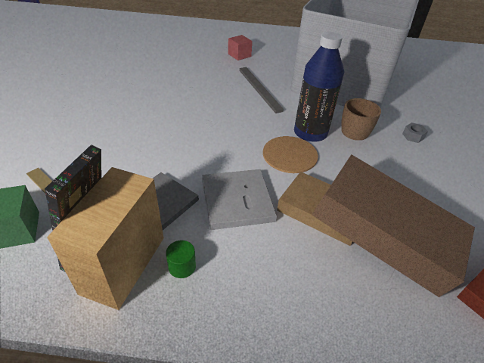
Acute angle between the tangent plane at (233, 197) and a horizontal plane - 0 deg
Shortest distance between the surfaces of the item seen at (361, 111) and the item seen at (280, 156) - 0.069 m
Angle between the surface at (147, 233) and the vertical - 0 deg
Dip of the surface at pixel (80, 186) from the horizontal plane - 76 deg
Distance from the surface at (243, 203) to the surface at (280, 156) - 0.126 m
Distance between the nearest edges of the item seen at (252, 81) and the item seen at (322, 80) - 0.042 m
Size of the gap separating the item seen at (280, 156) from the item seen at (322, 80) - 0.005 m
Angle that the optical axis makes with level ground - 44 deg
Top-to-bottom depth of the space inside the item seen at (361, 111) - 0.047 m
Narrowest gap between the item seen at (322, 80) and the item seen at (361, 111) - 0.019 m
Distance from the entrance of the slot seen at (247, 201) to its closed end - 0.004 m
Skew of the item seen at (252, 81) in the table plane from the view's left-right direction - 67 deg
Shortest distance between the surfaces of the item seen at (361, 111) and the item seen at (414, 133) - 0.057 m
